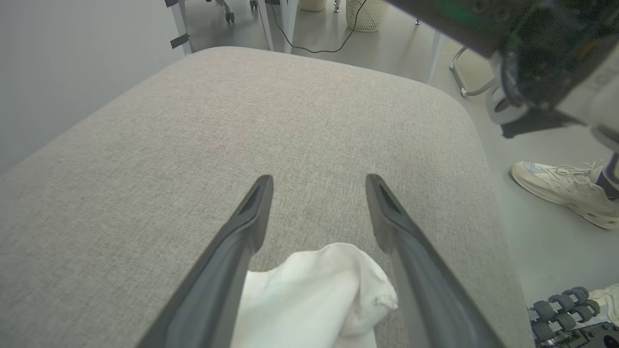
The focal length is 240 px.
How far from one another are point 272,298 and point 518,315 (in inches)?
6.96

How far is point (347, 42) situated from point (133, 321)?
6.150 feet

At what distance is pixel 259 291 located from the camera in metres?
0.132

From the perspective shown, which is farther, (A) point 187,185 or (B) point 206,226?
(A) point 187,185

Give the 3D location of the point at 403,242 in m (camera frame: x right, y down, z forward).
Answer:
(0.029, 0.024, 0.073)

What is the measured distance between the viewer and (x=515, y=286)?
175 mm

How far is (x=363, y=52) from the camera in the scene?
1589mm

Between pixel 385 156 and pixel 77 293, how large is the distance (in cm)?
26.1

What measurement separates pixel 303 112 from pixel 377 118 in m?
0.092

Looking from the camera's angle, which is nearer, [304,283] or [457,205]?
[304,283]

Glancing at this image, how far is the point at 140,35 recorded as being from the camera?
522 mm

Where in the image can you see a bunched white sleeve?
(314, 290)

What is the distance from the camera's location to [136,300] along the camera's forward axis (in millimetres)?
134

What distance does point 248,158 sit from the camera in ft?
0.734

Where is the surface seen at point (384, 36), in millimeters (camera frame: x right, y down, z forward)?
(587, -1006, 1803)

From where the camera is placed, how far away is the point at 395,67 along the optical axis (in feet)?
4.839

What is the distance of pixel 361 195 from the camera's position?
20.7 cm
